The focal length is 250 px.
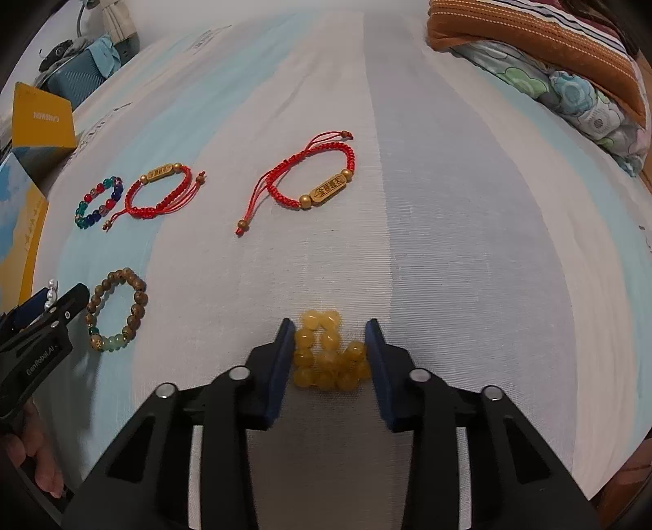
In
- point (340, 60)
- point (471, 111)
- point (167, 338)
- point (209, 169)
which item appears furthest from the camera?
point (340, 60)

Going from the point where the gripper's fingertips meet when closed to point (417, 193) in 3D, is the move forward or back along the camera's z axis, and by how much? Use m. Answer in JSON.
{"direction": "forward", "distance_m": 0.031}

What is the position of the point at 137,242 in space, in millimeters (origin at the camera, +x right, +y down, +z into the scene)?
(-136, -16, 137)

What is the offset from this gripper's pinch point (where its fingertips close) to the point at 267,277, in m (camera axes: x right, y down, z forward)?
(-0.035, -0.030, 0.001)

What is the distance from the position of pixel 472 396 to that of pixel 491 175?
19.1 cm

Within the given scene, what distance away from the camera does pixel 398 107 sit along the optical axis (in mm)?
227

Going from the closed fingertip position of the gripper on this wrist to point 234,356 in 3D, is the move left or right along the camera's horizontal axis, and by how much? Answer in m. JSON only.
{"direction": "left", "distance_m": 0.049}

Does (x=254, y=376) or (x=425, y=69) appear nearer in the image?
(x=254, y=376)

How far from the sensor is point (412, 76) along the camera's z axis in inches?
11.80

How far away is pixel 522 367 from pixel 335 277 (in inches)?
4.90

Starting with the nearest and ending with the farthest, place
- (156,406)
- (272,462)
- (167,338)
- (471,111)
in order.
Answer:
(156,406) → (272,462) → (167,338) → (471,111)

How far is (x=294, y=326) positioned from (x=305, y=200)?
0.074 meters

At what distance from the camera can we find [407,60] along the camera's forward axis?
0.357m

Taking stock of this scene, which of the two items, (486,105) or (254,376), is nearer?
(254,376)

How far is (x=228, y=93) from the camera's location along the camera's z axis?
25.4 centimetres

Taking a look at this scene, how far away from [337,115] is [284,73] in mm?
177

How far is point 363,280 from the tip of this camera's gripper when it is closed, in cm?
3.3

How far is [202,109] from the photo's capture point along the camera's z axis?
23.3 cm

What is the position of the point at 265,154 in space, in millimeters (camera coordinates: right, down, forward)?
(-52, -86, 176)

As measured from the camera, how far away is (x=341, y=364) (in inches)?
4.13

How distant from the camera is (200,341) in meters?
0.114

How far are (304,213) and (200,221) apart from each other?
6.8 centimetres

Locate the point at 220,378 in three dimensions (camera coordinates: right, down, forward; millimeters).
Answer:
(-35, 36, 68)

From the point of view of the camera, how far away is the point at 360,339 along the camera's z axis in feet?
0.378

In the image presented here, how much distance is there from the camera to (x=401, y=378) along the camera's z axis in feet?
0.241

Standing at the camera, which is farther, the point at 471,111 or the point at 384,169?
the point at 471,111

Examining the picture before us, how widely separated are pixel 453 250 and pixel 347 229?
0.216ft
